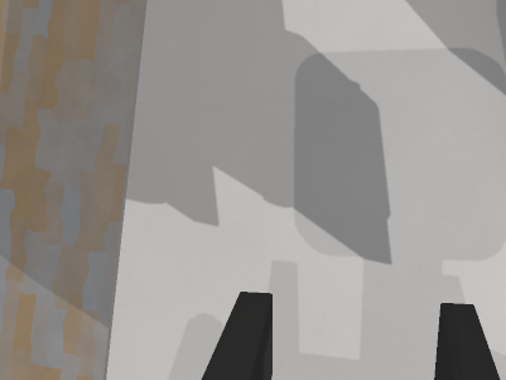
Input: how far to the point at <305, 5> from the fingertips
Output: Approx. 0.068m
